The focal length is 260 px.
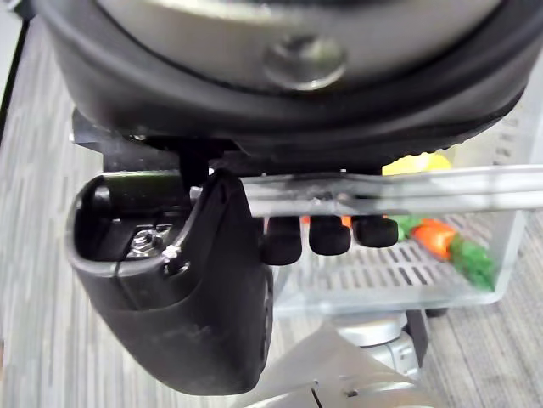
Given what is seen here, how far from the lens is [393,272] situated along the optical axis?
0.327 metres

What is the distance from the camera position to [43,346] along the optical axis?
30.35 inches

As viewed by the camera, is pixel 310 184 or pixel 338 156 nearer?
pixel 338 156

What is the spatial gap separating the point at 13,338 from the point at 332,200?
3.892 ft

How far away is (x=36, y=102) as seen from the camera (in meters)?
1.209

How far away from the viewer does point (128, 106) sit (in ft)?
0.175

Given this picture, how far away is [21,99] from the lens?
127.3cm

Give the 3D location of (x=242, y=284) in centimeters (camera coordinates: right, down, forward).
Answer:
(-1.1, 2.3, 7.9)

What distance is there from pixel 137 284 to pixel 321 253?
0.077 metres

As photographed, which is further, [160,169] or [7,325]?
[7,325]

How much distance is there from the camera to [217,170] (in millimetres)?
74

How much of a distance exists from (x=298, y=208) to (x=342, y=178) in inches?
0.80

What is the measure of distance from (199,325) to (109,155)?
4.6cm

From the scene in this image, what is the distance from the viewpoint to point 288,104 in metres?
0.054

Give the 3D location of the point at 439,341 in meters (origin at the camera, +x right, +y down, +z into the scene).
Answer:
(0.334, 0.273, 0.523)

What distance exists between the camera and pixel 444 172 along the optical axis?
0.319ft
